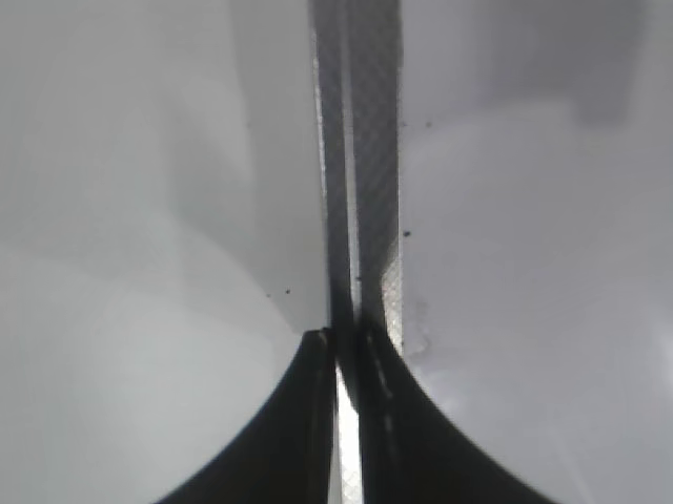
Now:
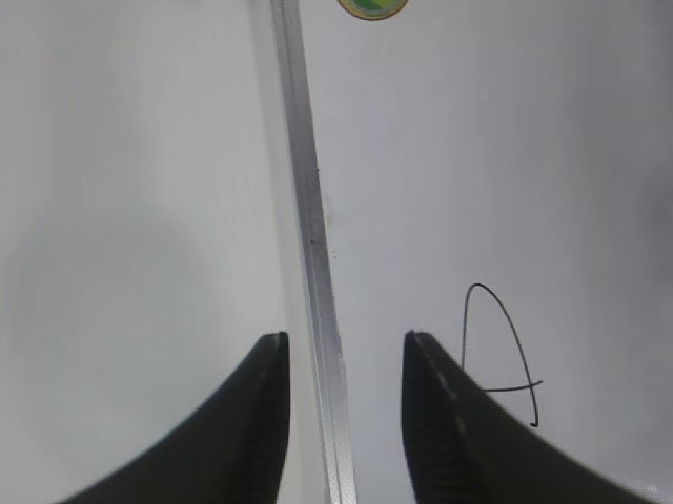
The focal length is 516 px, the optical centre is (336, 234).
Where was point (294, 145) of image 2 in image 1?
[333, 127]
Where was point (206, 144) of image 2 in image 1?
[46, 109]
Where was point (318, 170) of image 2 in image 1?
[399, 205]
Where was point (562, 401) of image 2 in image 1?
out of view
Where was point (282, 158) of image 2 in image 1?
[292, 161]
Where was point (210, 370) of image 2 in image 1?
out of view
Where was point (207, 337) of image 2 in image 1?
out of view
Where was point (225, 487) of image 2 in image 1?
on the gripper
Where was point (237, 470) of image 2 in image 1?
on the gripper
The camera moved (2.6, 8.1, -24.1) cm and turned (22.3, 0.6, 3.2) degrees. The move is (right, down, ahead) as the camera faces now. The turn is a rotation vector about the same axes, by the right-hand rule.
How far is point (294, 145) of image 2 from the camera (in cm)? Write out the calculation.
Match in image 1: (333, 127)
Lens distortion: small
Without the rotation = (333, 127) rotated by (-22.3, -0.6, -3.2) degrees = (327, 331)
Shift in y = 331 − 145 = 186 px
Pixels from centre = 331 − 234 = 97 px
Depth = (focal length × move down − pixels from centre × move ahead) ÷ shift = (516 × 8.1 − 97 × (-24.1)) ÷ 186 = (4179.6 − (-2337.7)) ÷ 186 = 6517.3 ÷ 186 = 35.0 cm
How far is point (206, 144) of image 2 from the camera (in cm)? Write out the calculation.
Match in image 1: (46, 109)
Lens distortion: small
Without the rotation = (46, 109) rotated by (-22.3, -0.6, -3.2) degrees = (41, 329)
Shift in y = 329 − 144 = 185 px
Pixels from centre = 329 − 234 = 95 px
Depth = (focal length × move down − pixels from centre × move ahead) ÷ shift = (516 × 8.1 − 95 × (-24.1)) ÷ 185 = (4179.6 − (-2289.5)) ÷ 185 = 6469.1 ÷ 185 = 35.0 cm
